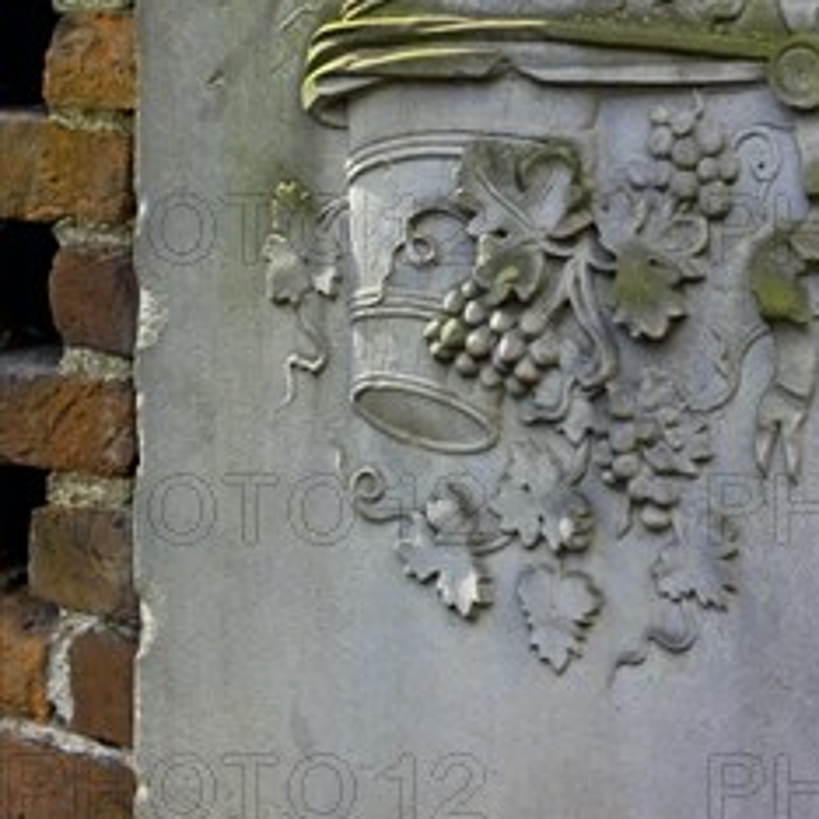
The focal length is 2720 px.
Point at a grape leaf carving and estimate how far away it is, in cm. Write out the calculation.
Location: (442, 558)
Edge pixels: (414, 512), (477, 607)
Size in pixels = sqrt((477 - 414)**2 + (607 - 512)**2) = 114 px
True size ~ 4.5 cm
Distance from the camera = focal length * true size / size in pixels = 2720 * 4.5 / 114 = 107.4 cm
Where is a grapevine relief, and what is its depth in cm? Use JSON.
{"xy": [572, 54], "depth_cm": 105.4}
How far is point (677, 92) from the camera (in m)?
1.04
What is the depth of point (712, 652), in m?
1.04
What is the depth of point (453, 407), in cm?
107.8
